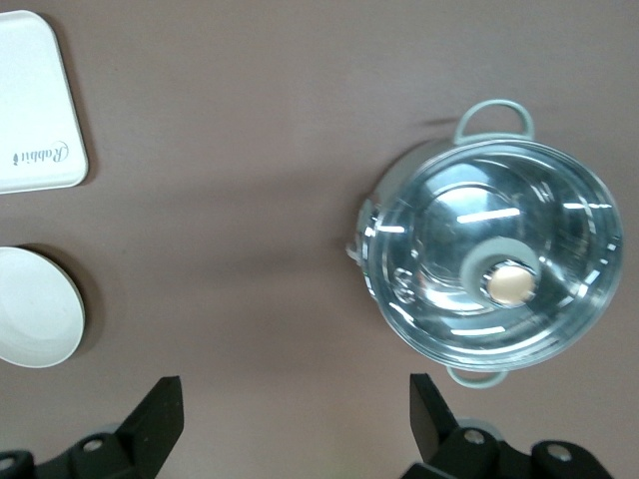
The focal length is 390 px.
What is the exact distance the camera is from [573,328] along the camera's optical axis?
0.406 m

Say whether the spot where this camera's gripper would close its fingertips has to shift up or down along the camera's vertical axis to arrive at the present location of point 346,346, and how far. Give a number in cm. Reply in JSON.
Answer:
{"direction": "down", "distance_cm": 9.4}

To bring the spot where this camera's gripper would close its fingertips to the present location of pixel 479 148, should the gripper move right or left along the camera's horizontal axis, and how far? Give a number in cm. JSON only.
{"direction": "right", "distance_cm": 16.4}

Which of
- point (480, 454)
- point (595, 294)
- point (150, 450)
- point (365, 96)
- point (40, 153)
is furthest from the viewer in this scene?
point (40, 153)

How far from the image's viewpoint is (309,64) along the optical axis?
469mm

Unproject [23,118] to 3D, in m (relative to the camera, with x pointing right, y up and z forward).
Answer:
(-0.409, 0.168, 0.524)

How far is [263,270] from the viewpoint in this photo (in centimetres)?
54.7

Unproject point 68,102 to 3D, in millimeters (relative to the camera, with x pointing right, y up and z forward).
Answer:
(-339, 186, 511)

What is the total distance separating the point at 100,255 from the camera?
0.569 meters

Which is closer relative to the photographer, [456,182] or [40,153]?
[456,182]

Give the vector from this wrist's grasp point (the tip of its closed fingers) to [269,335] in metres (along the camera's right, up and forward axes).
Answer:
(-0.068, -0.081, 0.408)

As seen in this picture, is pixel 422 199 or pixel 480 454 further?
pixel 422 199

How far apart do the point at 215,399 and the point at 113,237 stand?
0.296 metres

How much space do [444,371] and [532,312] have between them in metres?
0.177

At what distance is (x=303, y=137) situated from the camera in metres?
0.492

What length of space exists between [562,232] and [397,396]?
32.7 centimetres

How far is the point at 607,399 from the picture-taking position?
1.778 feet

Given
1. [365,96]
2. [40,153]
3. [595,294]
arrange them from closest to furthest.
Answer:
[595,294] → [365,96] → [40,153]

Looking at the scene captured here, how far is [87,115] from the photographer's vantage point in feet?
1.691

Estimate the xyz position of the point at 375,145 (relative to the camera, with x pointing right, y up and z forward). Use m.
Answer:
(0.068, 0.121, 0.485)

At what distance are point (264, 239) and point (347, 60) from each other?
0.252m

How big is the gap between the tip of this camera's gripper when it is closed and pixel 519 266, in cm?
25.2

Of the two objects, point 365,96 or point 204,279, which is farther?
point 204,279

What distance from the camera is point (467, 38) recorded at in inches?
17.46

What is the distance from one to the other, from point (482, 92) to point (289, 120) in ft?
0.775

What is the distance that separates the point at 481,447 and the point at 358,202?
0.421 m

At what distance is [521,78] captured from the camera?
44.9cm
